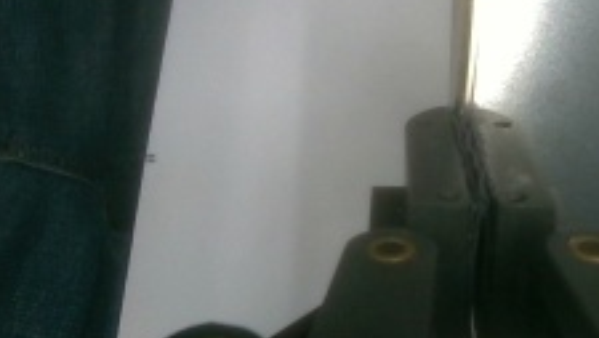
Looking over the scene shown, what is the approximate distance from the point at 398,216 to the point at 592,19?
95 mm

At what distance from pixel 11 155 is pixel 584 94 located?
21.1 cm

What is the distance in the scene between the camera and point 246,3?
0.21m

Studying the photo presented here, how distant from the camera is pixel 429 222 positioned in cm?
7.9

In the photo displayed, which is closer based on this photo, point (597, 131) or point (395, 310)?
point (395, 310)

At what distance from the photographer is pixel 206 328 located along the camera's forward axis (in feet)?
0.21

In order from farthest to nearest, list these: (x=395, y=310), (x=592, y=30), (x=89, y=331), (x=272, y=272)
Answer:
1. (x=89, y=331)
2. (x=272, y=272)
3. (x=592, y=30)
4. (x=395, y=310)

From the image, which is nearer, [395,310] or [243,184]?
[395,310]

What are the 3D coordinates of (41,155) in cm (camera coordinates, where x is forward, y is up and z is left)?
(25.4, 0.6, 10.2)

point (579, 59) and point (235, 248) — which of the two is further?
point (235, 248)

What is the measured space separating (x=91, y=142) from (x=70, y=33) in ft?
0.16

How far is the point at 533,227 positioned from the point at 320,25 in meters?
0.15

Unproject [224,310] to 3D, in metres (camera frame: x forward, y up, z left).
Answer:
(0.188, -0.042, 0.021)

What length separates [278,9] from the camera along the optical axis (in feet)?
0.70

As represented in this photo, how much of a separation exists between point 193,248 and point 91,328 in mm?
83

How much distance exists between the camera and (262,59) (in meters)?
0.21

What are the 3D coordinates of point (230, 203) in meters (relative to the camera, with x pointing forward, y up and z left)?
(0.196, -0.011, 0.021)

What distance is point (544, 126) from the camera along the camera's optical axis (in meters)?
0.15

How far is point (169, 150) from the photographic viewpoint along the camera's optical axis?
0.20 metres

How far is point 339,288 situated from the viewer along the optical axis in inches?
2.64

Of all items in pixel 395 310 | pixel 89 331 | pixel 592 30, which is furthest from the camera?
pixel 89 331

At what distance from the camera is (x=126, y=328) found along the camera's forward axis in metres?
0.19
